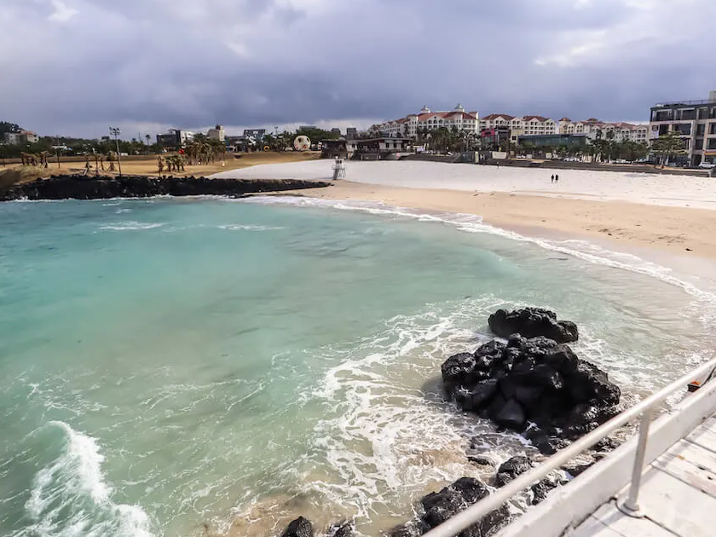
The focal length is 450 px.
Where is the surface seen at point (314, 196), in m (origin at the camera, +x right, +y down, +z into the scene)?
(-5.75, -9.61, 60.10)

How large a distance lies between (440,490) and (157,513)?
4436 mm

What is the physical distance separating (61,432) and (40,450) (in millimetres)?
530

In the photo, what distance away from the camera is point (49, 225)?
43.9 metres

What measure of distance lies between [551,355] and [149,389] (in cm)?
905

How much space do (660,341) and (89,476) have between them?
44.0ft

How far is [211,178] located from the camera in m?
74.8

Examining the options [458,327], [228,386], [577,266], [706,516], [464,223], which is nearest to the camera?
[706,516]

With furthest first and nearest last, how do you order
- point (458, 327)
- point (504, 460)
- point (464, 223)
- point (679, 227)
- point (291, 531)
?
point (464, 223), point (679, 227), point (458, 327), point (504, 460), point (291, 531)

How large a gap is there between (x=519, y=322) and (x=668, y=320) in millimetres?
4936

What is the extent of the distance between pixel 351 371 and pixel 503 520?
565cm

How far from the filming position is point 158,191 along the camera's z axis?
7385cm

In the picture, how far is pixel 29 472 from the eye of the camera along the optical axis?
830 centimetres

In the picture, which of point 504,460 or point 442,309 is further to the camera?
point 442,309

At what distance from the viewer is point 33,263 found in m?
26.3

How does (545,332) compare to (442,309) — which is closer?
(545,332)

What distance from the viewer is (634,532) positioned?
10.3 ft

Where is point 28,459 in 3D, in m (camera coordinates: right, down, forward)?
(-6.05, 3.52, 8.64)

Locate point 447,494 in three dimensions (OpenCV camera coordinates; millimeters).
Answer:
(1310, 3300, 6585)

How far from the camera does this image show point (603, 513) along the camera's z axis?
10.8 ft

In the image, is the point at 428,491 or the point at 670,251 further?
the point at 670,251

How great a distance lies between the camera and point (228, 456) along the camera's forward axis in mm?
8451

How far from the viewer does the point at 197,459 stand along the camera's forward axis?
8.42 meters
